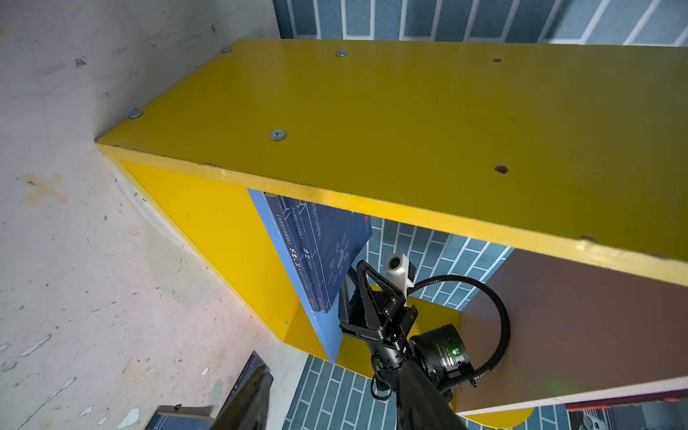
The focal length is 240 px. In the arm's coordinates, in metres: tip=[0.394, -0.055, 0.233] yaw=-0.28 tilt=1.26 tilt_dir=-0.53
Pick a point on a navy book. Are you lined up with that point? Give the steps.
Navy book: pixel (283, 217)
Going straight down, the gripper lands at: (2, 244)
Offset right in the picture ≈ 0.073 m
Offset up in the picture ≈ 0.001 m
Picture right, in the arm's axes = (cos(yaw), sin(yaw)) = (cos(-0.28), sin(-0.28)) = (0.961, -0.276)
Picture up, in the arm's axes = (-sin(yaw), cos(yaw)) = (0.276, 0.961)
Move = offset right × picture right + offset up × picture up = 0.073 × (0.961, -0.276) + 0.001 × (0.276, 0.961) = (0.070, -0.019) m
New position = tip + move = (0.394, -0.055) + (0.070, -0.019) = (0.464, -0.074) m
Length of the move = √(0.070² + (-0.019)²) = 0.073 m
Lined up (within 0.02 m)? 0.073 ≥ 0.02, so no
